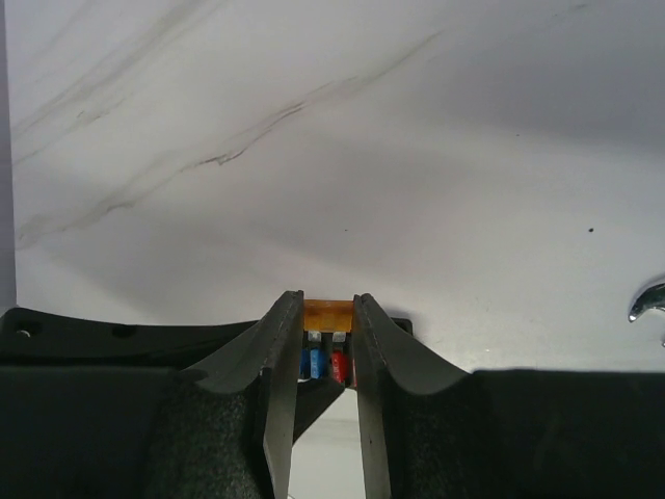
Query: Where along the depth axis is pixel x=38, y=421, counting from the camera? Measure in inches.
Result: 1.2 in, roughly.
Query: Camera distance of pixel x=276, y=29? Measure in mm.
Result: The depth is 293 mm.
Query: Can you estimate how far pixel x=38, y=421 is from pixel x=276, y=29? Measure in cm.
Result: It comes to 31.5 cm.
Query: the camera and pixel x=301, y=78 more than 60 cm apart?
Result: No
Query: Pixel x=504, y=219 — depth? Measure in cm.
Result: Maybe 23.4 cm.
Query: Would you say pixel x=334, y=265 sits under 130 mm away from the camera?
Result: No
